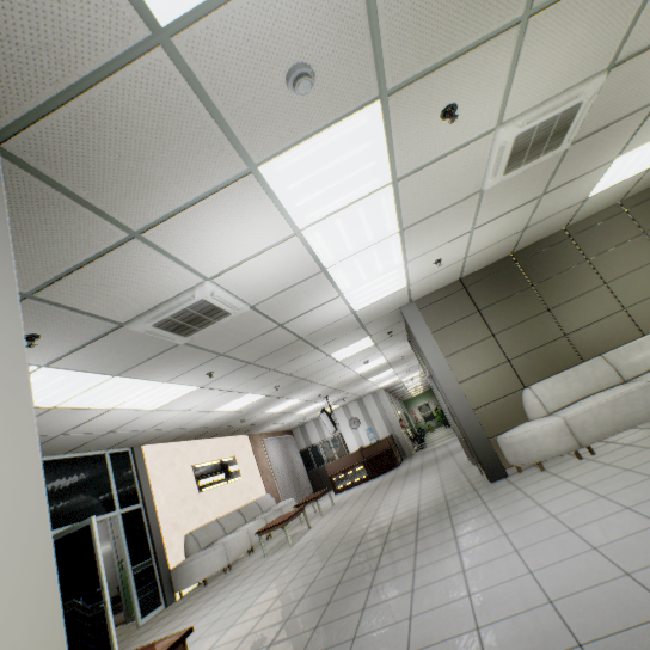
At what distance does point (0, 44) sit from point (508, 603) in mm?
4178

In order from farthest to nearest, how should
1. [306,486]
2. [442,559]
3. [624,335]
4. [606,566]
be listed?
[306,486] > [624,335] > [442,559] > [606,566]

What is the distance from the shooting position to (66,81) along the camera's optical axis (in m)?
1.72

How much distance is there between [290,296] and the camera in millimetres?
4847

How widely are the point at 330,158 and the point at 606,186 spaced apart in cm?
521

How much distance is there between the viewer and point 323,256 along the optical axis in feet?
13.8

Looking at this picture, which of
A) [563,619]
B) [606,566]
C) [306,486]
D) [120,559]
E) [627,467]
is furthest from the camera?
[306,486]

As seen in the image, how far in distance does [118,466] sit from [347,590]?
6202mm

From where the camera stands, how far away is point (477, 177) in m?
3.98

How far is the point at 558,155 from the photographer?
168 inches

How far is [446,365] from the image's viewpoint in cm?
681

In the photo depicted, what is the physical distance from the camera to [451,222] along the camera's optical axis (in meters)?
4.74

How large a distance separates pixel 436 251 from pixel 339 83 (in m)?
3.49

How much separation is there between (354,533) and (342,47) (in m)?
7.24

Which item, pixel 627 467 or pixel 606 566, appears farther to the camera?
pixel 627 467

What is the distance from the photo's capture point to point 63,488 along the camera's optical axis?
22.9 ft

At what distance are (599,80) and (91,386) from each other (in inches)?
248

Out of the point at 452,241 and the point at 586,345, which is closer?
the point at 452,241

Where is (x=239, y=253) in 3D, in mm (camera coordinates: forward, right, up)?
(3525, -795, 667)

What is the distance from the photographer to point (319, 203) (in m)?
3.31

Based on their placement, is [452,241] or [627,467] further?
[452,241]

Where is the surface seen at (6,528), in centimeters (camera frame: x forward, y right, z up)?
(118, -97, -62)

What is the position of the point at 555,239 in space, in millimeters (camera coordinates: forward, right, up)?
(6844, 4125, 1546)
